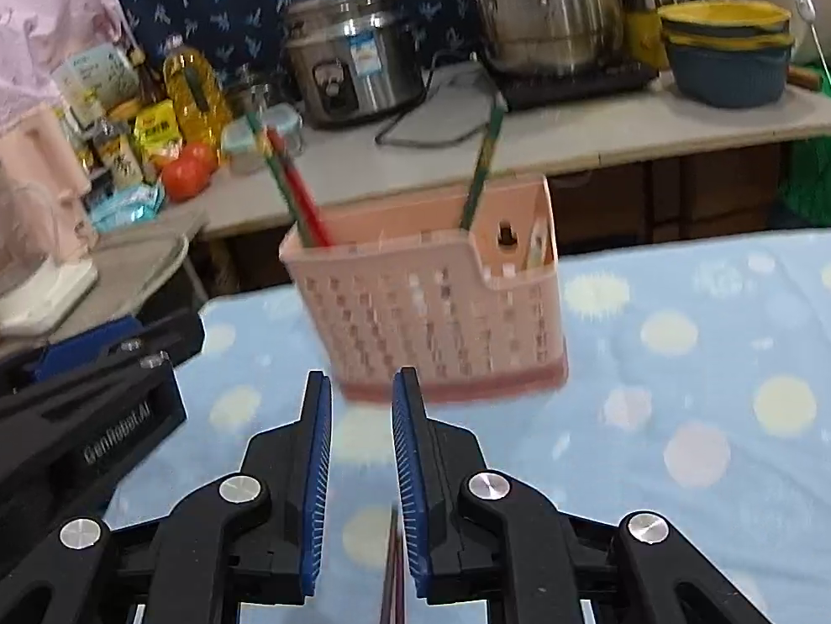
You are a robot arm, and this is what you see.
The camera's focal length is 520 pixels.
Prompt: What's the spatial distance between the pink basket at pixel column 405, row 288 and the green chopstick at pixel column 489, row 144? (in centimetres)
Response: approx. 11.2 centimetres

